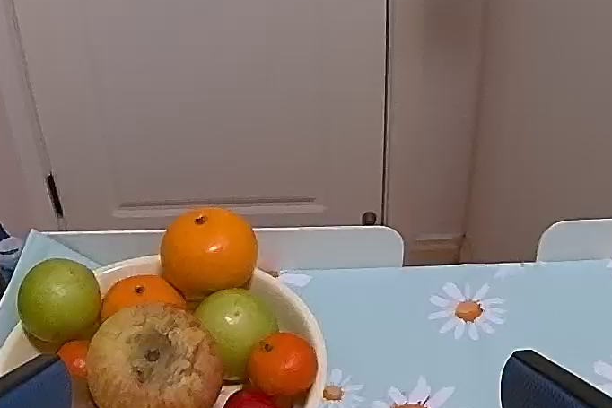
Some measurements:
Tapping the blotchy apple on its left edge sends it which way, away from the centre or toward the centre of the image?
toward the centre
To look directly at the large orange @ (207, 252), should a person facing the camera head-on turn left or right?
right
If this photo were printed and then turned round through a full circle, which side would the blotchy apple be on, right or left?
left
